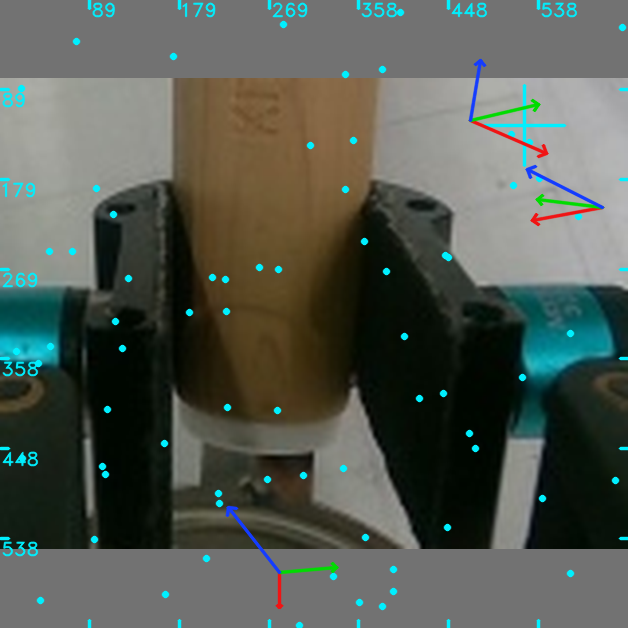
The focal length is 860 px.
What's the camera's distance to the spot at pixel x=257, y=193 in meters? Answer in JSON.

{"result_m": 0.087}

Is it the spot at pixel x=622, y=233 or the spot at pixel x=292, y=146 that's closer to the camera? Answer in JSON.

{"result": "spot at pixel x=292, y=146"}

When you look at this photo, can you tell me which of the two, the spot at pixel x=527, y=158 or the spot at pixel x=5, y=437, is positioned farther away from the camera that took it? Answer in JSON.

{"result": "spot at pixel x=527, y=158"}

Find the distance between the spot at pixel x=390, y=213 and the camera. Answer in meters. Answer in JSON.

{"result_m": 0.090}

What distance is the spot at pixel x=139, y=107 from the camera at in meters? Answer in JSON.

{"result_m": 0.154}

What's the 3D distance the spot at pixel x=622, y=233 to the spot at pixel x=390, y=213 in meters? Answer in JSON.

{"result_m": 0.091}

